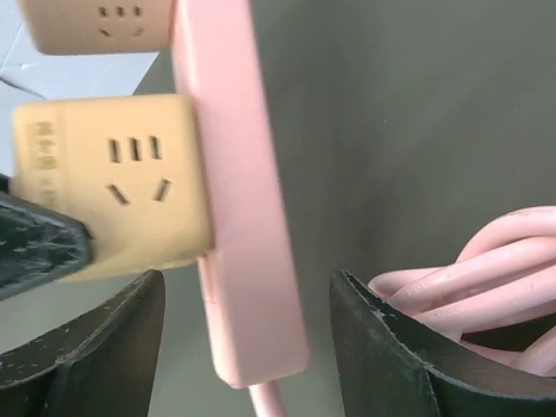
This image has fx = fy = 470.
(1) Can you tell how far pixel column 251, row 167 is from the camera in cm? Reply in plain English.
Solution: From where the picture was taken, pixel column 251, row 167 is about 15.8 cm away.
(2) If you stretched a string from pixel column 47, row 306 straight to pixel column 182, row 361, how long would it be in cm? Reply in plain English.
Solution: In the real scene, pixel column 47, row 306 and pixel column 182, row 361 are separated by 21.9 cm, point to point.
(3) depth from camera for pixel column 47, row 306
(Unit: cm) Reply in plain English.
Solution: Pixel column 47, row 306 is at a depth of 41.3 cm.
(4) From the camera, how far is pixel column 1, row 371 in cm? Reply in plain English.
Solution: In camera coordinates, pixel column 1, row 371 has a depth of 6.9 cm.
(5) What's the z-distance of pixel column 474, row 294 from the camera in cm? Reply in plain English.
Solution: The estimated depth of pixel column 474, row 294 from the camera is 13.8 cm.
(6) Give the depth of pixel column 137, row 11 relative to the camera. (Unit: cm) Reply in plain English.
Solution: Measured from the camera, pixel column 137, row 11 is 15.8 cm away.
